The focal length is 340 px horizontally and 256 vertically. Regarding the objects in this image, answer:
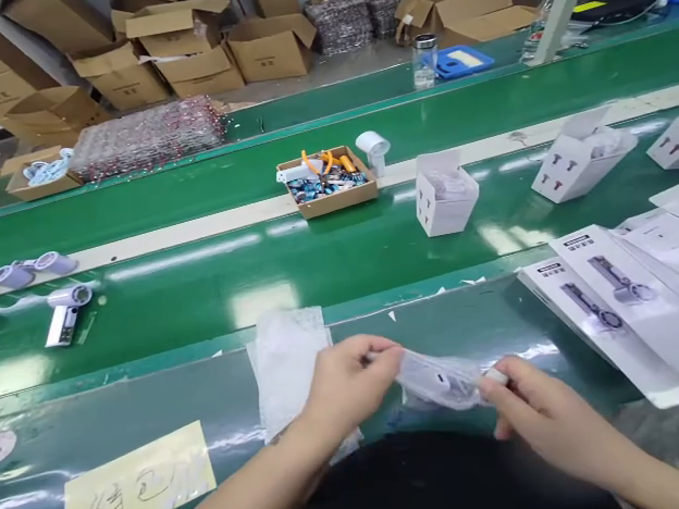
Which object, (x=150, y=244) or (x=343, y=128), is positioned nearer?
(x=150, y=244)

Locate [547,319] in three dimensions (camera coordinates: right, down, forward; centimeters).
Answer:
(34.9, 13.7, 64.4)

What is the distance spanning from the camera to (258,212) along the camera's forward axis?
843 mm

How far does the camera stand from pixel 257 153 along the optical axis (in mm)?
1057

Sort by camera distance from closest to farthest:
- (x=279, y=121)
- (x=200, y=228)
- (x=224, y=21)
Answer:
(x=200, y=228)
(x=279, y=121)
(x=224, y=21)

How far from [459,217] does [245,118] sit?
2.662 feet

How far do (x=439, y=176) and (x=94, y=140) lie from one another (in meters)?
1.105

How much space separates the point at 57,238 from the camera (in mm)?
1071

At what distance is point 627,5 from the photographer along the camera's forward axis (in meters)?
0.994

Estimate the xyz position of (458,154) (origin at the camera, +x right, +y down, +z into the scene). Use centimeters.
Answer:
(19.7, -22.3, 55.2)

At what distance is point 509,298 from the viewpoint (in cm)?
65.7

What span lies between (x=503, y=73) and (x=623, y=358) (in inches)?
43.68

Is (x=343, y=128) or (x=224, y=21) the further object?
(x=224, y=21)

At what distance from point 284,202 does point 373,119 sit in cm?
59.7

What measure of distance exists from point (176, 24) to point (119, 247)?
7.830 ft

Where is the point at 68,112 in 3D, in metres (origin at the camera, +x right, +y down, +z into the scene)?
(-1.741, -1.188, 1.878)

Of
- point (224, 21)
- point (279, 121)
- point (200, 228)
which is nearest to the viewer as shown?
point (200, 228)

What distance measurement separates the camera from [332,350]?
35.3cm

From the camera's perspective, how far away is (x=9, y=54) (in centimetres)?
209.7

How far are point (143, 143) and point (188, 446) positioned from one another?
3.186 feet

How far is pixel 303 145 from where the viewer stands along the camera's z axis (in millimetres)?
1084

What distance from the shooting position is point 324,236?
823 millimetres
